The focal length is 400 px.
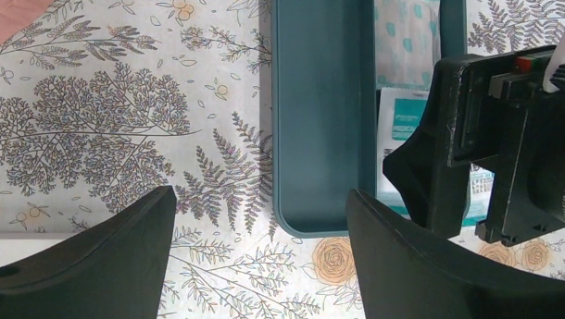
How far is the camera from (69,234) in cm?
27.0

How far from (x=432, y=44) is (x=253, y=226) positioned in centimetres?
20.8

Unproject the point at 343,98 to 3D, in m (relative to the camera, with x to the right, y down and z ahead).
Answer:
(0.048, -0.049, 0.319)

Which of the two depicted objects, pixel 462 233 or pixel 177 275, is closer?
pixel 177 275

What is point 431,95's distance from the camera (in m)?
0.197

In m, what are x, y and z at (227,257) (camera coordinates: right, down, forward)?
(-0.042, 0.074, 0.300)

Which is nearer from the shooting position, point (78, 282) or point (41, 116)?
point (78, 282)

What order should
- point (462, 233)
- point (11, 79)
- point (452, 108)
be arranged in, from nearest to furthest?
point (452, 108)
point (11, 79)
point (462, 233)

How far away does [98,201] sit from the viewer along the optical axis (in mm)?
279

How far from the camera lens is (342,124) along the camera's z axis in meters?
0.319

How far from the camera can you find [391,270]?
0.099m

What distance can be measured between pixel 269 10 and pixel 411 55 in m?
0.120

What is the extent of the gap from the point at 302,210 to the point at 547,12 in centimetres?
29.1

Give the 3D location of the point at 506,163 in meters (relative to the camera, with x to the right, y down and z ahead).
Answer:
(0.102, 0.002, 0.184)

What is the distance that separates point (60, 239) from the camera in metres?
0.256

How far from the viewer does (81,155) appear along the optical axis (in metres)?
0.276

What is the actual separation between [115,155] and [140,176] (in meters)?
0.023

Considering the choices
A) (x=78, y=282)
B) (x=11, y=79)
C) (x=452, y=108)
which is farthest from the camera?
(x=11, y=79)

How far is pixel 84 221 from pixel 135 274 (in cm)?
20.1

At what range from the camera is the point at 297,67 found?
31.0cm

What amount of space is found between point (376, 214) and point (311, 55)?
221 millimetres

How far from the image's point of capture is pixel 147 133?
0.938 ft

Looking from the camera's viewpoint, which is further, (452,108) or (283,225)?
(283,225)
